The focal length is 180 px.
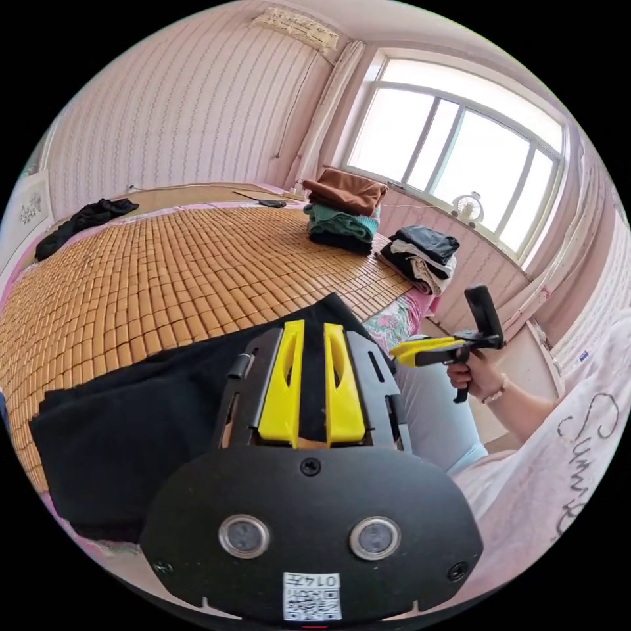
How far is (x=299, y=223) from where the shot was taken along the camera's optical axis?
98.1 centimetres

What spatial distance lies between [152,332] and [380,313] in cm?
57.7

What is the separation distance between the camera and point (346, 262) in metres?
0.731

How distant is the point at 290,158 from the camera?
2049 mm

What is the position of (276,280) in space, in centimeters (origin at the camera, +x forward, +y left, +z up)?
(50.2, 11.9, 11.7)

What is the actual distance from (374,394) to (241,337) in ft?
0.957

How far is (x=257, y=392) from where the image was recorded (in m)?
0.074

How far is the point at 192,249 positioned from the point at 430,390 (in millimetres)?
854

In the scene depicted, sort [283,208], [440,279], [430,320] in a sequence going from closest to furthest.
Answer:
[440,279] < [283,208] < [430,320]

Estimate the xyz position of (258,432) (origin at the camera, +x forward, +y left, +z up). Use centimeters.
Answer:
(6.2, 2.3, -4.2)

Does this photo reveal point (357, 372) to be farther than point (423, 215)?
No

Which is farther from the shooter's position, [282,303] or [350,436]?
[282,303]

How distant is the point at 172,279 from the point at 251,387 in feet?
1.636

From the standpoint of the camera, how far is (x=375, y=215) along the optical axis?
0.770m

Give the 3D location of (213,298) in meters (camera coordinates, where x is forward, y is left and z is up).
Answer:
(0.385, 0.244, 0.054)

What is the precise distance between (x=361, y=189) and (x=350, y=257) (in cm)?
37.9

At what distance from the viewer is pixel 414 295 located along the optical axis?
71.1 cm

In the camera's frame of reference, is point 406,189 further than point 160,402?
Yes

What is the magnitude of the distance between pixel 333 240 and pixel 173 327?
0.726 metres

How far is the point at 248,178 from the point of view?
194.2 cm

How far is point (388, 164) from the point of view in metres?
1.720

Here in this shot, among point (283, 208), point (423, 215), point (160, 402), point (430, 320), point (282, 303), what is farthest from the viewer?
point (430, 320)

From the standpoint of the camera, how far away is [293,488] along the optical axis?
4.0cm
